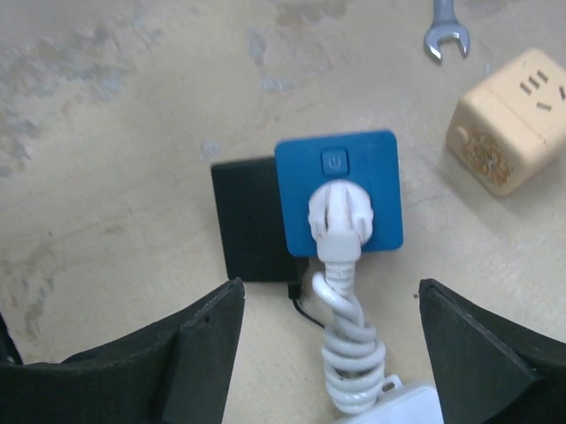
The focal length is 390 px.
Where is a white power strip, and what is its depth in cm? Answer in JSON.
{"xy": [406, 405], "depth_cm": 20.4}
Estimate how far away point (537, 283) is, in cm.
23.4
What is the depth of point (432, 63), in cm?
28.6
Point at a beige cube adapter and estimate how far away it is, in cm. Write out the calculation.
Pixel: (521, 117)
Opposite edges: (486, 80), (553, 158)
Size in pixels = sqrt((553 - 486)^2 + (158 - 80)^2) = 103 px
Real size ≈ 5.7 cm
Distance from the camera = focal length * real size / size in pixels = 390 * 5.7 / 103 = 21.6 cm
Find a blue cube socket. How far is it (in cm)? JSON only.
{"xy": [354, 156], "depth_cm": 18.1}
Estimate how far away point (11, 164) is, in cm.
29.4
